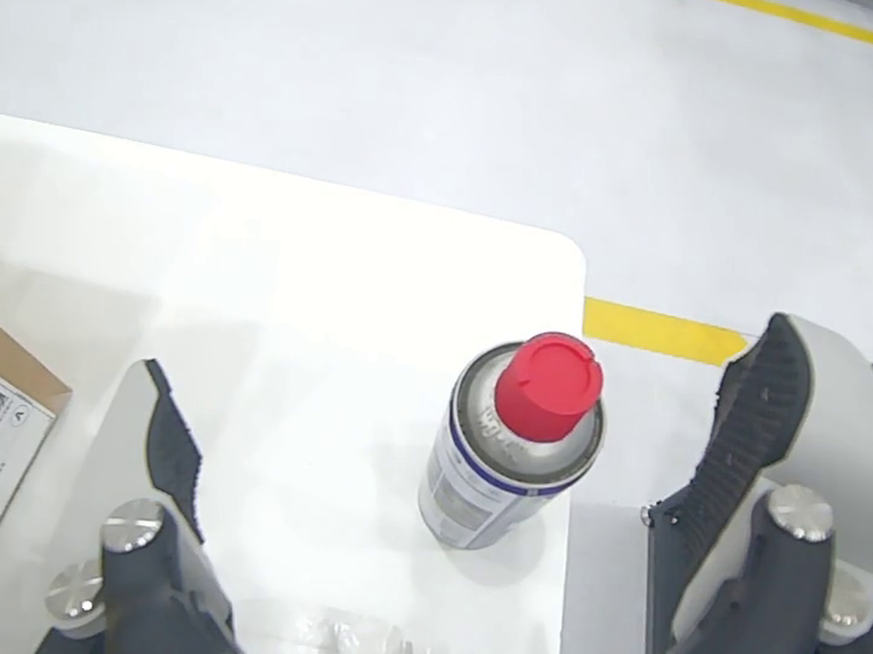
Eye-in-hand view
The real-world width of the red cap at [549, 385] is close to 4.1 centimeters.
Seen from the camera, the red cap at [549, 385] lies at a depth of 19.8 centimeters.
The red cap at [549, 385] and the spray can at [522, 424] are 2.2 centimeters apart.
